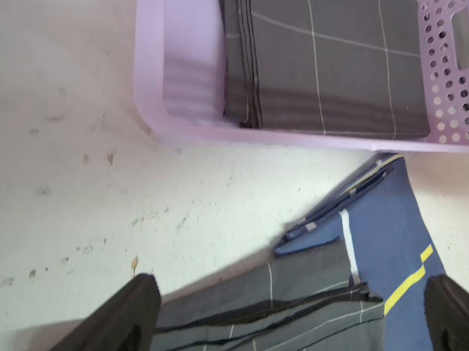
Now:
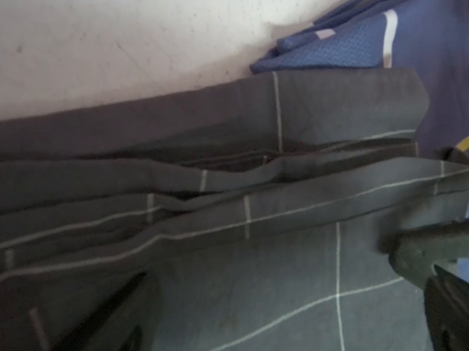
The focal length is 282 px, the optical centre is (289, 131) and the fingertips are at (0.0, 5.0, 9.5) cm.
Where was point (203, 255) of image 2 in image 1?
out of view
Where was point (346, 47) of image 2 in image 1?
[319, 235]
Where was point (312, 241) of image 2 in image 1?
out of view
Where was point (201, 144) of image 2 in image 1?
[229, 308]
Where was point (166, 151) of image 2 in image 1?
[212, 314]
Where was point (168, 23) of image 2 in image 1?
[213, 241]
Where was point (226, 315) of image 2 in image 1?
out of view
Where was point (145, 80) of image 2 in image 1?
[202, 274]
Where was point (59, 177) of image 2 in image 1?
[166, 336]
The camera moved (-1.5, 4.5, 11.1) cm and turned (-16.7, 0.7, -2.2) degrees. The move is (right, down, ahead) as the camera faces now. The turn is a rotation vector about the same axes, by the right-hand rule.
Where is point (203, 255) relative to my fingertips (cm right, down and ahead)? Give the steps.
Match in image 1: out of view, so can't triangulate
Depth by eye ≈ 9.8 cm
Right of the camera ≈ -3.0 cm
Down from the camera ≈ 4.1 cm
From the fingertips = (right, down, depth) − fingertips = (-3.0, 4.1, 9.8) − (0.0, 5.0, 9.5) = (-3.0, -0.9, 0.3) cm
Between the fingers? maybe
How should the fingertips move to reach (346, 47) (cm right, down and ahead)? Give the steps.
Match in image 1: (319, 235)
Lens distortion: small, but non-square pixels can throw off triangulation
Depth by eye ≈ 12.2 cm
Right of the camera ≈ 2.5 cm
Down from the camera ≈ -3.4 cm
From the fingertips = (right, down, depth) − fingertips = (2.5, -3.4, 12.2) − (0.0, 5.0, 9.5) = (2.5, -8.4, 2.7) cm
Between the fingers? no
